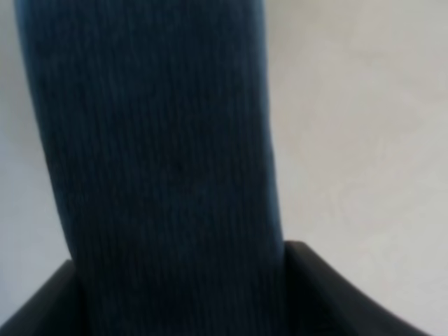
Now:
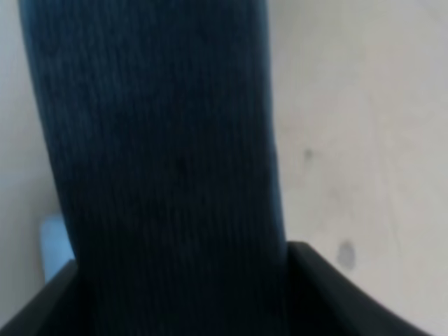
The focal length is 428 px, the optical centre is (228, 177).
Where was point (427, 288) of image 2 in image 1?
[329, 147]
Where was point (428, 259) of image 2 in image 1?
[316, 108]
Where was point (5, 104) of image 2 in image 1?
out of view
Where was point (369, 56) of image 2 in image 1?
out of view
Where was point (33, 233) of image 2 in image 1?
out of view
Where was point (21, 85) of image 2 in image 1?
out of view
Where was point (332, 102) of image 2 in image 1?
out of view
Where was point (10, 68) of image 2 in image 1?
out of view
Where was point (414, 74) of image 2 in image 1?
out of view
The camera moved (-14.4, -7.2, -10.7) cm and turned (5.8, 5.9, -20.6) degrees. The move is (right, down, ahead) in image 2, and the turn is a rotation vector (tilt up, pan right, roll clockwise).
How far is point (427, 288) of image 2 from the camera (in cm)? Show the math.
In image 1: (329, 147)
Lens distortion: small
Without the rotation = (329, 147) rotated by (-5.8, -5.9, 20.6) degrees = (281, 219)
Disparity in x = 281 - 427 = -146 px
Pixels from centre = 281 - 228 = 53 px
Depth = (focal length * move right - pixels from centre * move ahead) / disparity = (428 * (-14.4) - 53 * (-10.7)) / (-146) = (-6163.2 - (-567.1)) / (-146) = -5596.1 / (-146) = 38.3 cm
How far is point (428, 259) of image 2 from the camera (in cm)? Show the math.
In image 1: (316, 108)
Lens distortion: small
Without the rotation = (316, 108) rotated by (-5.8, -5.9, 20.6) degrees = (282, 178)
Disparity in x = 282 - 428 = -146 px
Pixels from centre = 282 - 228 = 54 px
Depth = (focal length * move right - pixels from centre * move ahead) / disparity = (428 * (-14.4) - 54 * (-10.7)) / (-146) = (-6163.2 - (-577.8)) / (-146) = -5585.4 / (-146) = 38.3 cm
